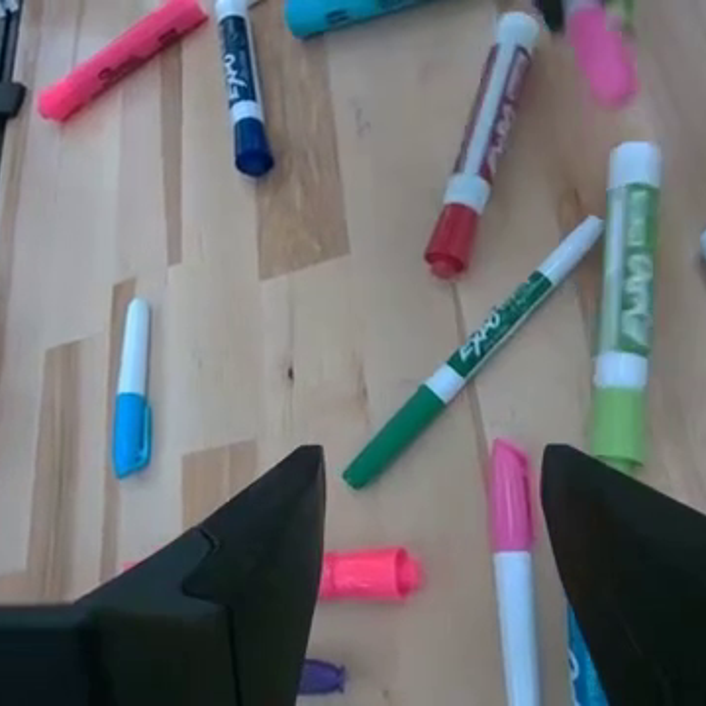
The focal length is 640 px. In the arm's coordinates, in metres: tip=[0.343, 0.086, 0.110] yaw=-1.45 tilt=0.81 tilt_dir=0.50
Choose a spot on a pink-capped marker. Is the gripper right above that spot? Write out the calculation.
Pink-capped marker: pixel (508, 514)
Where the gripper would land: (530, 536)
Error right in the image ≈ -0.006 m
Error up in the image ≈ 0.007 m
Image right, in the arm's axes = (cos(yaw), sin(yaw)) = (cos(-1.45), sin(-1.45)) = (0.121, -0.993)
Image up, in the arm's axes = (-sin(yaw), cos(yaw)) = (0.993, 0.121)
Move = error right * image right + error up * image up = -0.006 * (0.121, -0.993) + 0.007 * (0.993, 0.121) = (0.006, 0.007) m
New position = tip + move = (0.343, 0.086) + (0.006, 0.007) = (0.349, 0.093) m
Distance to move = sqrt(0.006^2 + 0.007^2) = 0.009 m
Lined up (within 0.02 m)? 0.009 < 0.02, so yes
